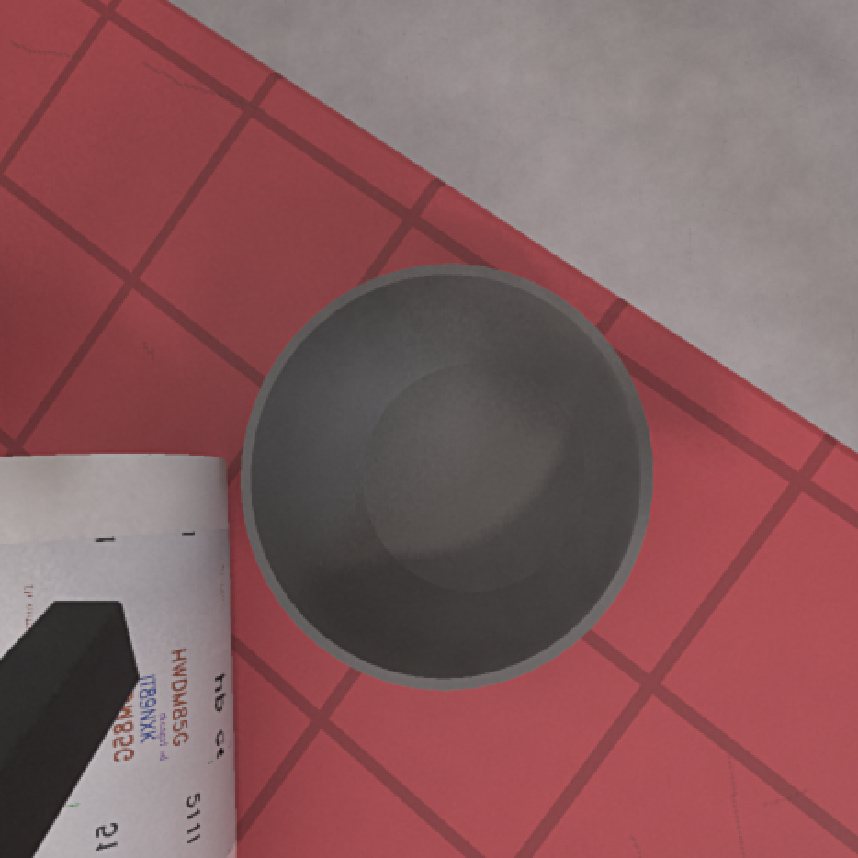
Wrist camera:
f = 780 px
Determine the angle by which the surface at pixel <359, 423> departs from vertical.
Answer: 46 deg
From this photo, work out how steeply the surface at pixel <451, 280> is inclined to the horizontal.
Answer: 85 deg
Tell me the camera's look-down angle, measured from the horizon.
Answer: 74 deg
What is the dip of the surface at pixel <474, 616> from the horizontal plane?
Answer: 49 deg
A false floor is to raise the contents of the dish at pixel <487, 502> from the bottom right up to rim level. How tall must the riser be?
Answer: 3 centimeters
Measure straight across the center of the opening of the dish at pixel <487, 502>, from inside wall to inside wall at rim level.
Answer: 8 centimeters
